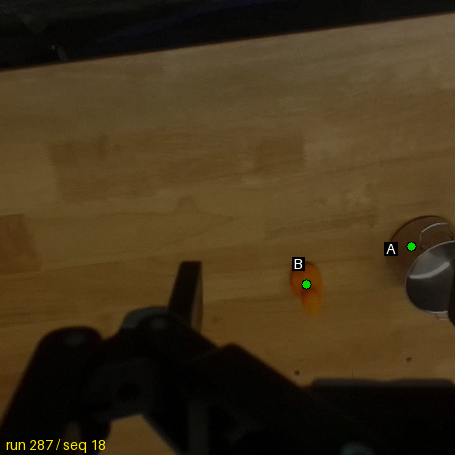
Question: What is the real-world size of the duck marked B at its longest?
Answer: 6.0 centimetres

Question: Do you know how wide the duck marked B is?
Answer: 3.8 centimetres

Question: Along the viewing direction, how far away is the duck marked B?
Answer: 55.5 centimetres

